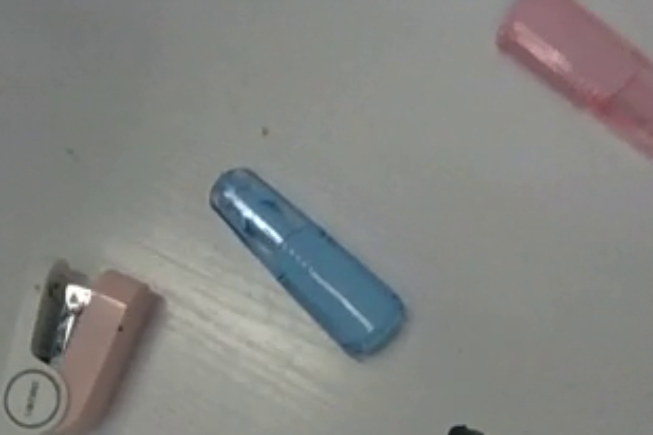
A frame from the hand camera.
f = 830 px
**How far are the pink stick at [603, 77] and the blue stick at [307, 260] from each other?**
Roughly 12.1 centimeters.

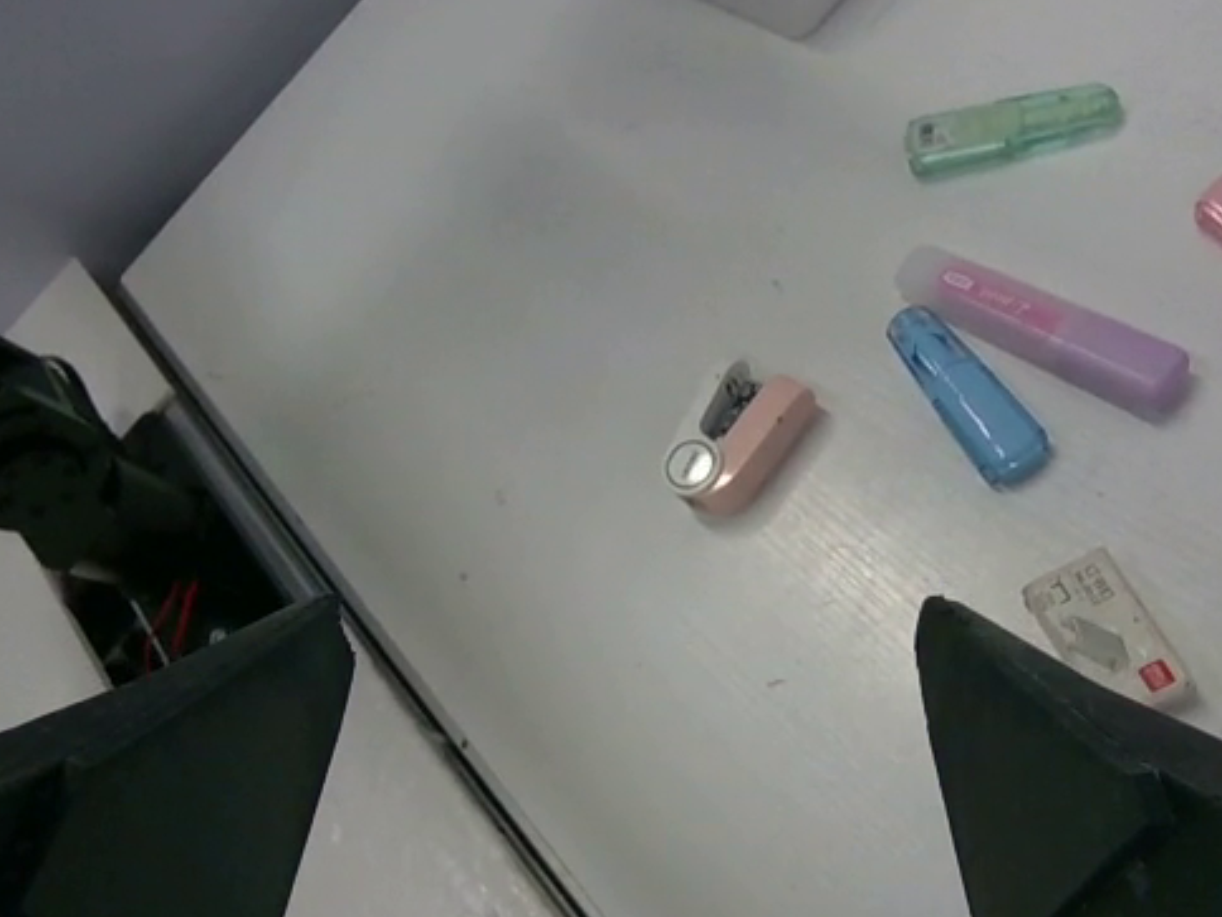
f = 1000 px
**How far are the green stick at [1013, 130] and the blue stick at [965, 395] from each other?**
Roughly 12.4 centimeters.

